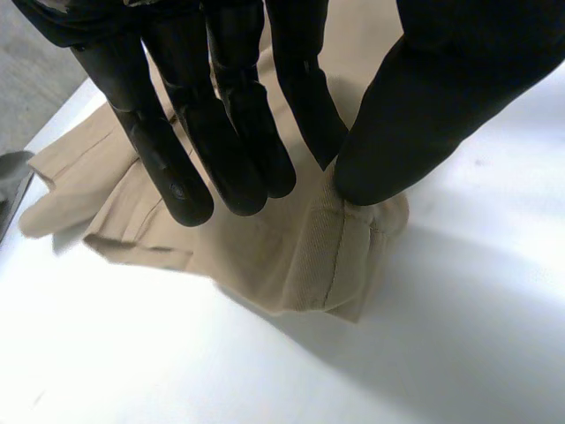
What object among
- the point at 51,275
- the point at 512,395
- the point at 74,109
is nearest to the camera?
the point at 512,395

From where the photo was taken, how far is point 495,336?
169 mm

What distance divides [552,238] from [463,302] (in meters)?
0.06

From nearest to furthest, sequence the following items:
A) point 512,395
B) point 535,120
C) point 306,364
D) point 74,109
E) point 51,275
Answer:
point 512,395 → point 306,364 → point 535,120 → point 51,275 → point 74,109

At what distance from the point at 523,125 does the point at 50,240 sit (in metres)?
0.41

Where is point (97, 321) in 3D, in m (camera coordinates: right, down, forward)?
(-0.134, 0.077, 0.249)

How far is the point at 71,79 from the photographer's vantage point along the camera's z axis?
2.264ft

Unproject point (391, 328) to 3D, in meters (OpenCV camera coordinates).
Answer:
(0.058, 0.061, 0.185)

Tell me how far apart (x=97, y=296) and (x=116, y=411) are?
0.09 m

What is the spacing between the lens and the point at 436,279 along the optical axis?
0.19 m

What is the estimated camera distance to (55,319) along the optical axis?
0.882 feet

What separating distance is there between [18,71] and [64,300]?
0.58 meters

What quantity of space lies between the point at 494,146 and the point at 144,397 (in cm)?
27.1

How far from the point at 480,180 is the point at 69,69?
77.2cm

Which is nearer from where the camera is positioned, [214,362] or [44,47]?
[214,362]

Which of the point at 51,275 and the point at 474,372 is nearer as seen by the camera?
the point at 474,372

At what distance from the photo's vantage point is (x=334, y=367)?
18.3 centimetres

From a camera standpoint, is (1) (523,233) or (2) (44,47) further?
(2) (44,47)

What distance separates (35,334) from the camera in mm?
270

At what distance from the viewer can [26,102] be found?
0.65 m

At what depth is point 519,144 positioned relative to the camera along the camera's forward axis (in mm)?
220

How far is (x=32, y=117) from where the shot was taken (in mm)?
662

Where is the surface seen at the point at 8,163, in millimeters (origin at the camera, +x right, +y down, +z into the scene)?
(-426, -79, 531)
